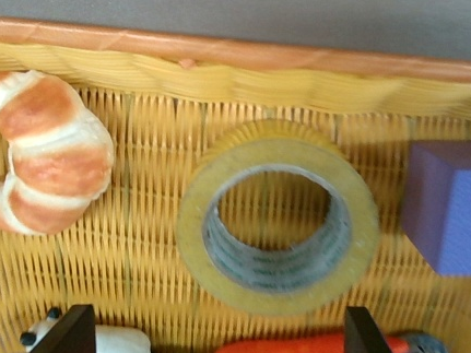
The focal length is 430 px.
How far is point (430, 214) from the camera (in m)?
0.24
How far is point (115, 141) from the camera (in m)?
0.27
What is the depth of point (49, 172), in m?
0.22
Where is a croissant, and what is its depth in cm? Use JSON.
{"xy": [39, 154], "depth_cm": 22.3}
